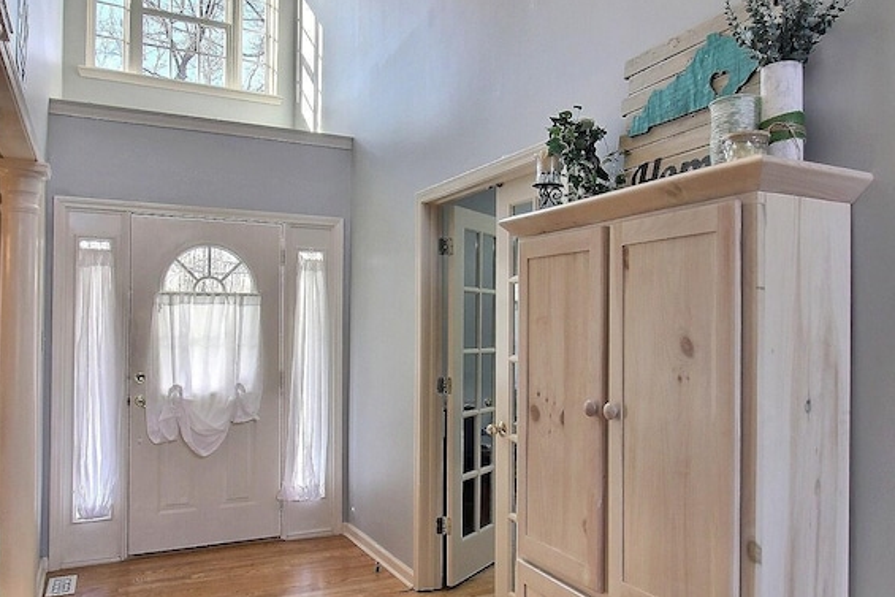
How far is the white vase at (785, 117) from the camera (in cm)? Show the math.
Edge pixels: (781, 60), (783, 159)
Physical size: about 23.3 cm
Size in the image = sqrt((783 - 781)^2 + (159 - 60)^2) = 99 px
Focal length: about 700 px
Distance from the camera = focal length * physical size / size in the image = 700 * 23.3 / 99 = 164.7 cm
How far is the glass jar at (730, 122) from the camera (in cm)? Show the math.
Edge pixels: (723, 95), (723, 162)
Physical size: about 15.9 cm
Size in the image = 162 - 95 = 67 px
Distance from the camera = focal length * physical size / size in the image = 700 * 15.9 / 67 = 166.1 cm
